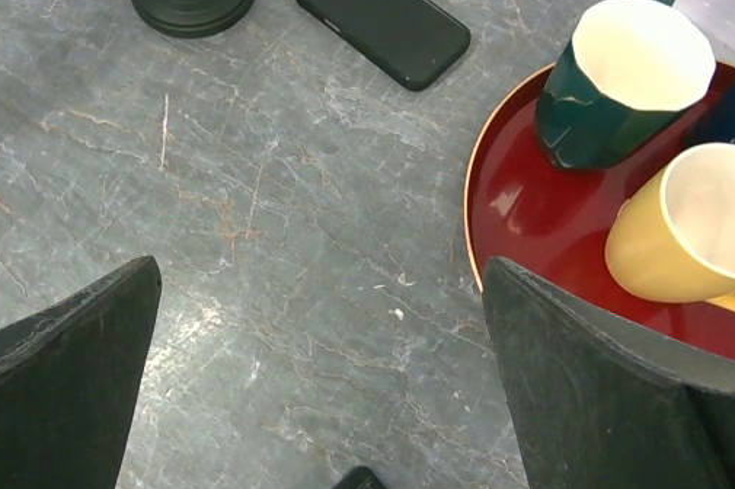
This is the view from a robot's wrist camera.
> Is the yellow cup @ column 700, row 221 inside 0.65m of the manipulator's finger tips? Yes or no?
yes
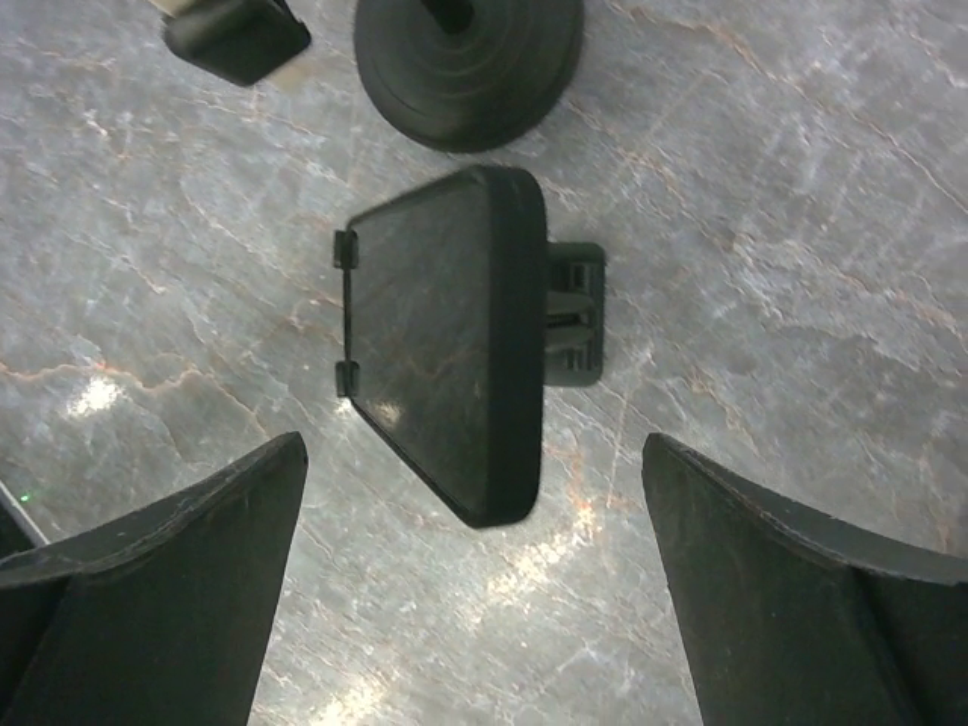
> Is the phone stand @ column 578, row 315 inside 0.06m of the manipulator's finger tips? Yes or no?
no
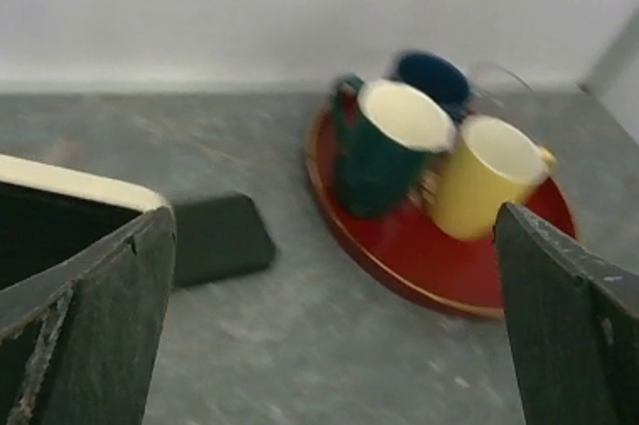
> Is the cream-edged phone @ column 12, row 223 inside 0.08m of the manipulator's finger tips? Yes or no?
no
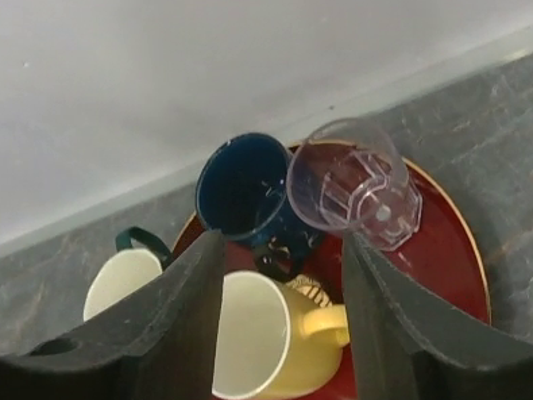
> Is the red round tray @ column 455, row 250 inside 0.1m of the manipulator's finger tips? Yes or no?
no
